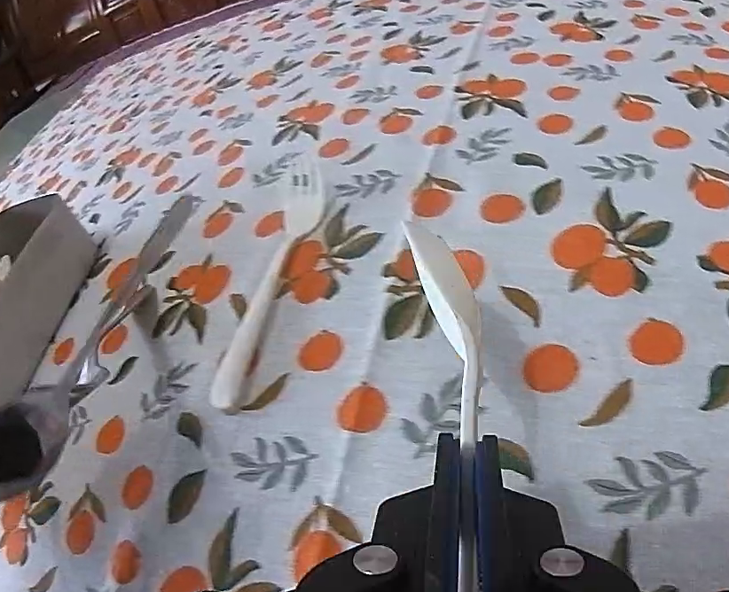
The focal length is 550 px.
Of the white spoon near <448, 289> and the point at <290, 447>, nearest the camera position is the white spoon near <448, 289>.
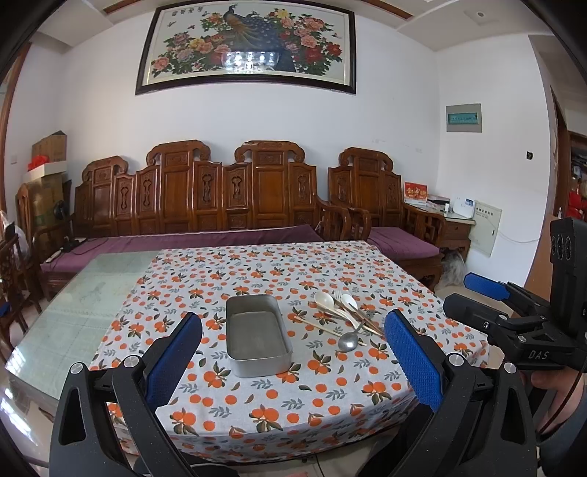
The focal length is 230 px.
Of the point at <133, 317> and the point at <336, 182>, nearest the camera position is the point at <133, 317>.
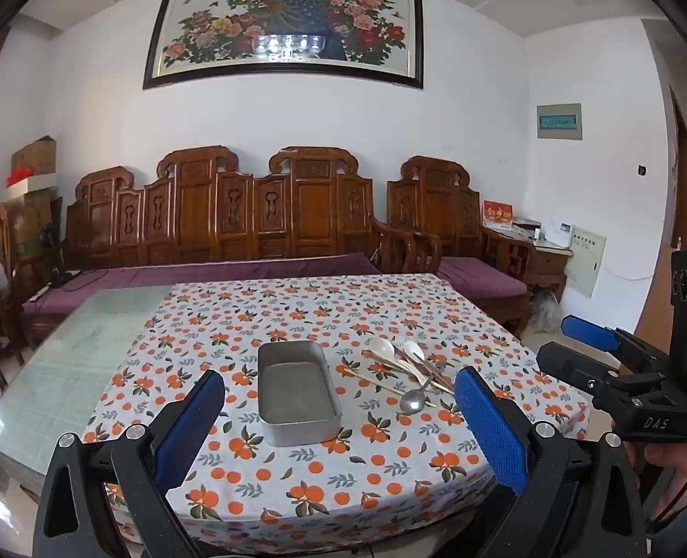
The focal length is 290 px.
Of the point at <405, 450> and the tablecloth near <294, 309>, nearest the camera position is the point at <405, 450>.
